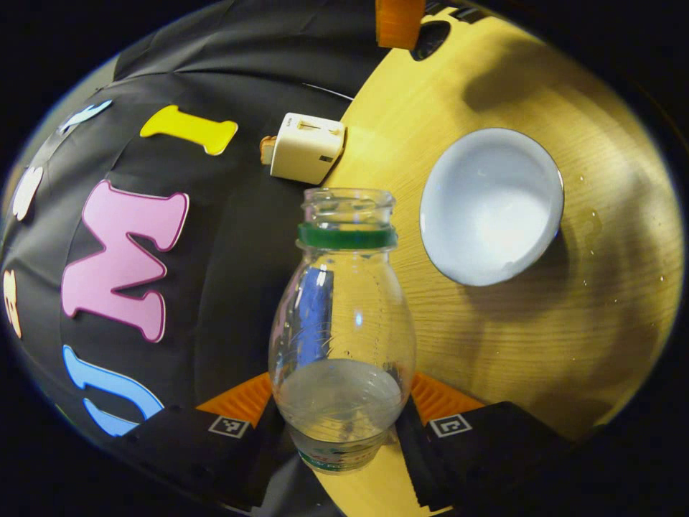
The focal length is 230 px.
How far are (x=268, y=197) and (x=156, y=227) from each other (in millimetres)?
293

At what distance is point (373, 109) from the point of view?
33.4 cm

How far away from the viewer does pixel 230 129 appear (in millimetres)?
460

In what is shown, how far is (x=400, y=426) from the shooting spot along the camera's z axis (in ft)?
0.225

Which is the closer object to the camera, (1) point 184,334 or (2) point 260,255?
(1) point 184,334

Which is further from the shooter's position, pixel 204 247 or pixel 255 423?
pixel 204 247

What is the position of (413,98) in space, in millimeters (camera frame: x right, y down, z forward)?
(88, -227, 211)

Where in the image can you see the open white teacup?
(491,205)

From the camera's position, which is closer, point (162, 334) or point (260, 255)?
point (162, 334)

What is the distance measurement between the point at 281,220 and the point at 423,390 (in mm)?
525

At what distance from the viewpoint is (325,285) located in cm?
7.4

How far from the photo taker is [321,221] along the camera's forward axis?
0.074 meters

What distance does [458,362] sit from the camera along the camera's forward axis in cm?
12.7

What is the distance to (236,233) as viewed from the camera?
0.475 metres

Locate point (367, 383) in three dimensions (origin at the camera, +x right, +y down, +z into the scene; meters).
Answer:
(0.008, 0.050, 0.070)

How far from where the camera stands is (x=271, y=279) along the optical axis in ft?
1.606

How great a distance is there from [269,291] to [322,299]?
17.29 inches

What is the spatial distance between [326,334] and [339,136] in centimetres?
49.1
